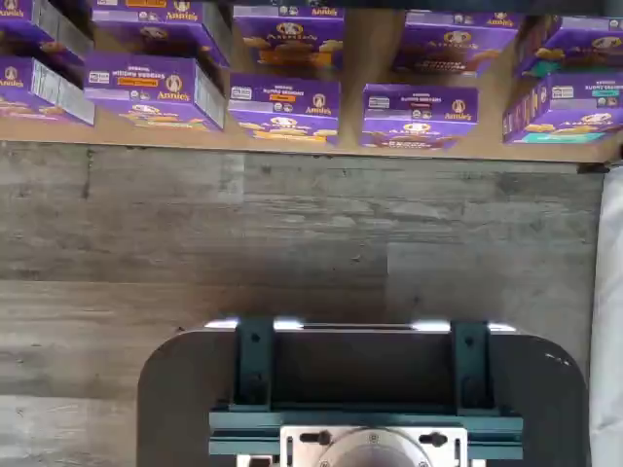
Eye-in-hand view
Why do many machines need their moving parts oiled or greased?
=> Lubrication reduces friction, so the parts move smoothly and wear out more slowly.
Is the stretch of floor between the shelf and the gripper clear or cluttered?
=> Clear
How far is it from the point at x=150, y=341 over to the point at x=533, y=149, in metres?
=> Roughly 0.709 metres in a straight line.
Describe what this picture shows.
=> A camera on a gripper looks down at a grey wood-look floor, with a shelf of purple Annie's boxes along the top of the view and the dark gripper hardware at the bottom.
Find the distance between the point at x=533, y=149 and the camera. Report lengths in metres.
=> Estimated at 0.919 metres.
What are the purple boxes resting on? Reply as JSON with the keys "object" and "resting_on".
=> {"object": "purple boxes", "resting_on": "shelf"}
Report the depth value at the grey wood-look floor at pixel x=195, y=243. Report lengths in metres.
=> Somewhere near 1.015 metres.
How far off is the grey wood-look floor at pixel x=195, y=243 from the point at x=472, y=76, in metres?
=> Looks like 0.531 metres.
